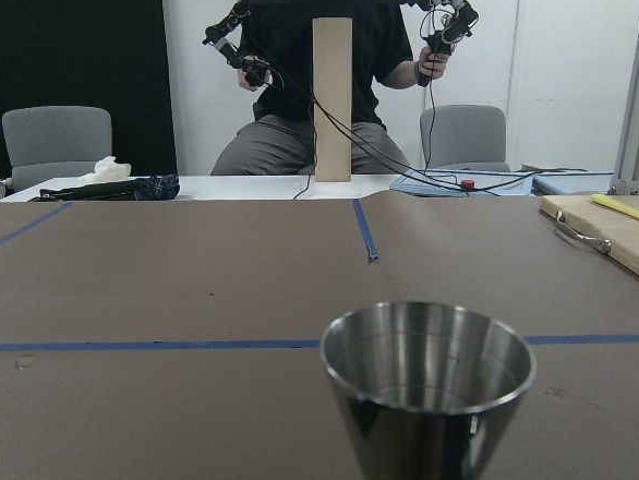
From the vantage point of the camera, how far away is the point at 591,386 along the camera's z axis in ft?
0.972

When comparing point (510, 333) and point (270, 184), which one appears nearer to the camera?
point (510, 333)

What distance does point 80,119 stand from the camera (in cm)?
225.4

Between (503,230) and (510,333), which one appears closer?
(510,333)

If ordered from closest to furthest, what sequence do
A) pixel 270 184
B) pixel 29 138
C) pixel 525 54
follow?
pixel 270 184 → pixel 29 138 → pixel 525 54

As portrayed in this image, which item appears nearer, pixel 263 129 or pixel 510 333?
pixel 510 333

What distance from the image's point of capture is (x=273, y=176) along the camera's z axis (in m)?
1.410

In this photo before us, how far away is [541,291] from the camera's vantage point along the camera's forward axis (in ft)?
1.382

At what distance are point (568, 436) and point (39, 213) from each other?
66.5cm

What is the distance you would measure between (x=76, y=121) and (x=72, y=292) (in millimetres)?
2092

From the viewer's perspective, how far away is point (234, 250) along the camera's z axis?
1.739ft

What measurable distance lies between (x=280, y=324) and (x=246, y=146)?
1.193 metres

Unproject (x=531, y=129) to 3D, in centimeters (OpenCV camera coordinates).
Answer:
(108.4, -56.6, 259.2)

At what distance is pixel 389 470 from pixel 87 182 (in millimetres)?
1263

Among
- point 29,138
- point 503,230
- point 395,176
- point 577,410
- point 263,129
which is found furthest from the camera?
point 29,138

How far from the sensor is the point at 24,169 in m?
2.209

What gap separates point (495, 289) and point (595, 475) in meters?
0.207

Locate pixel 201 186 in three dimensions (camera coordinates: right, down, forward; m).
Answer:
(-0.301, -0.138, 1.293)

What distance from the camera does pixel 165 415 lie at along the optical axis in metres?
0.278

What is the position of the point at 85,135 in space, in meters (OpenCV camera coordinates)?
(-1.049, -0.467, 2.277)

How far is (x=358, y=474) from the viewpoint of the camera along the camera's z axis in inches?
9.26

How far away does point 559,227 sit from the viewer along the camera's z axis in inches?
22.14

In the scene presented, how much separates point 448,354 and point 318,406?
0.154 metres
